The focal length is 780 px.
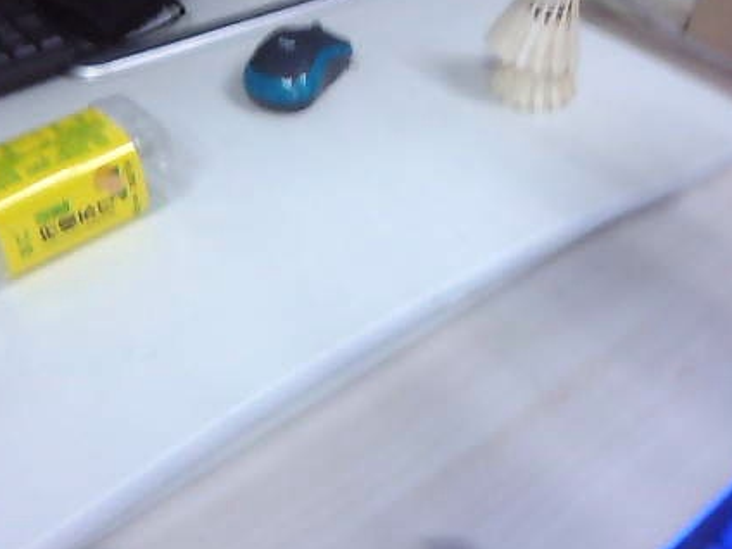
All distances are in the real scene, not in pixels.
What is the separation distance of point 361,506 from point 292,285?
0.393ft

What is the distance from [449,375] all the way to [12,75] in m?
0.352

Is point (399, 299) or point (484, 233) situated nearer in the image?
point (399, 299)

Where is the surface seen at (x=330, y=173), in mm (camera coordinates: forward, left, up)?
(493, 22, 64)

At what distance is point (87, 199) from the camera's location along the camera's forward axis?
1.348ft

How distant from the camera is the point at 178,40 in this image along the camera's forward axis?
58.6cm

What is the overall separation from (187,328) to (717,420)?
29.5cm

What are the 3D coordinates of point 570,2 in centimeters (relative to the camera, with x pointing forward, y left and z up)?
(50.7, -13.2, 17.6)

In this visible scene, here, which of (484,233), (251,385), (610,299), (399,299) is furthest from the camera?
(610,299)

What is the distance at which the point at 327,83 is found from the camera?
1.799ft

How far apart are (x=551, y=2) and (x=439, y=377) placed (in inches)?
9.96

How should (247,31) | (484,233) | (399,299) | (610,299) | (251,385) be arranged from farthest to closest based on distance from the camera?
(247,31), (610,299), (484,233), (399,299), (251,385)

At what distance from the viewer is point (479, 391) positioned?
0.453m

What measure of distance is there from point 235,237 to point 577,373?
21.5 cm

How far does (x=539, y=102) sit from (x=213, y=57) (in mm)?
243

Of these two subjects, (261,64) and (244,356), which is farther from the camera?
(261,64)

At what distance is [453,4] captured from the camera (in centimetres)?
65.5

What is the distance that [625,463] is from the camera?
42.3 centimetres

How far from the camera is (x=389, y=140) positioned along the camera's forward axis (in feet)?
1.705

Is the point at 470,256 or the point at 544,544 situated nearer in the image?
the point at 544,544

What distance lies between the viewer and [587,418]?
44.2 centimetres

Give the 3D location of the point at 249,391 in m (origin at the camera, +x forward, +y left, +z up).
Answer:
(0.374, 0.056, -0.056)

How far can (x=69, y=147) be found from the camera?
0.406 metres
